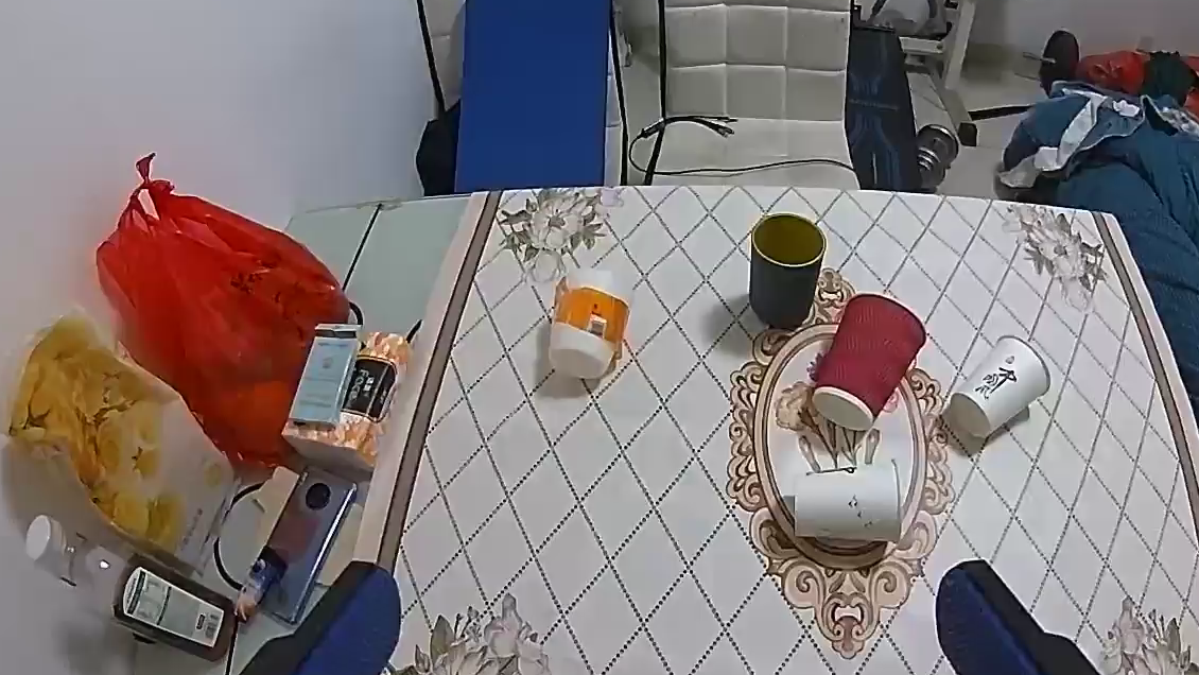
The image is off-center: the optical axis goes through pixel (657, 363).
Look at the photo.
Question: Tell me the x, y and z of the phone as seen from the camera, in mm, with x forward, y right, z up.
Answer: (561, -356, -165)

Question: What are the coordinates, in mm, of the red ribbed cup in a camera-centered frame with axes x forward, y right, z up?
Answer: (576, 183, 13)

